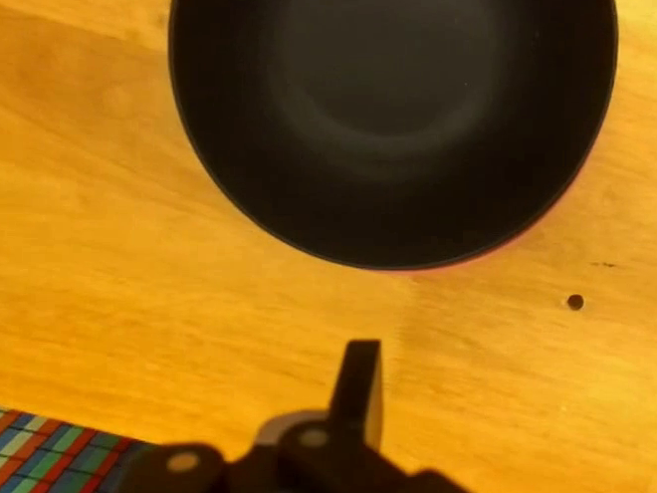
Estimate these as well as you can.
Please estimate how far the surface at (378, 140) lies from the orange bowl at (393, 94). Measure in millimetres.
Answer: 24 millimetres.
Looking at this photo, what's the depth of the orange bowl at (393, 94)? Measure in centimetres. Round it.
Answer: 36 centimetres.
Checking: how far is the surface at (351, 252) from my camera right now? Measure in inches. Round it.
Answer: 13 inches.
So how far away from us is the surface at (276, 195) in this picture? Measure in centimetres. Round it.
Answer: 34 centimetres.
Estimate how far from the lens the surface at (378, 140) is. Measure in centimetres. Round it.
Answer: 37 centimetres.
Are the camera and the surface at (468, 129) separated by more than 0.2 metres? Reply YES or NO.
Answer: YES.
